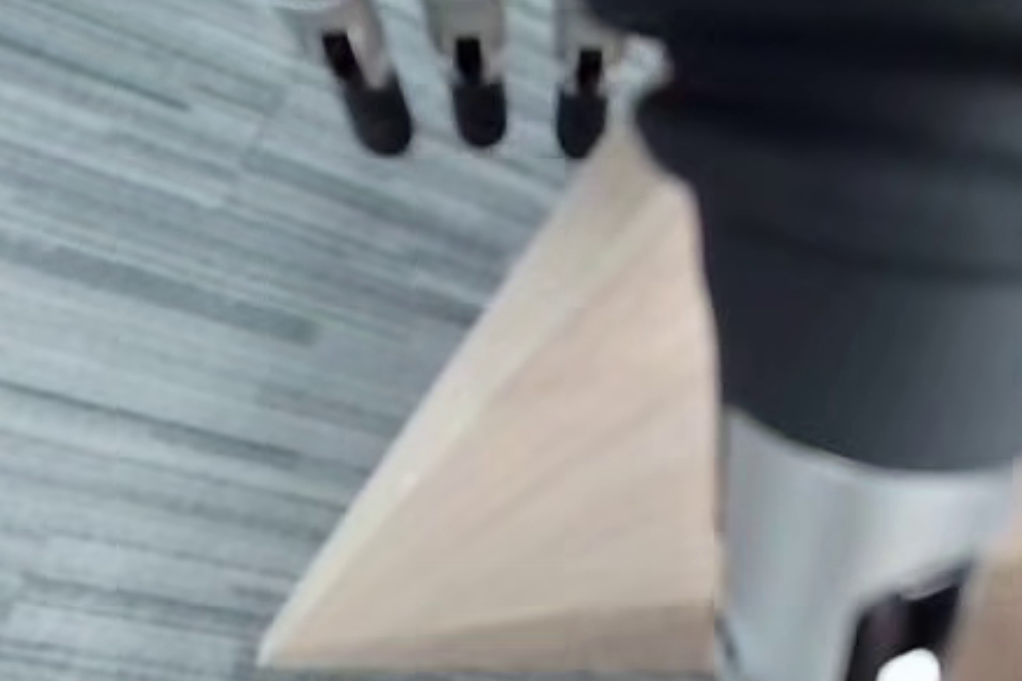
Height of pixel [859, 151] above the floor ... 626 millimeters
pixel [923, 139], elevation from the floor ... 629 millimeters
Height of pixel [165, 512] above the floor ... 0 millimeters
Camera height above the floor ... 651 millimeters
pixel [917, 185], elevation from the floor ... 627 millimeters
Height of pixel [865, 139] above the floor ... 627 millimeters
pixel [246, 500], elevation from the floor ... 0 millimeters
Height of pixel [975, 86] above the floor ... 633 millimeters
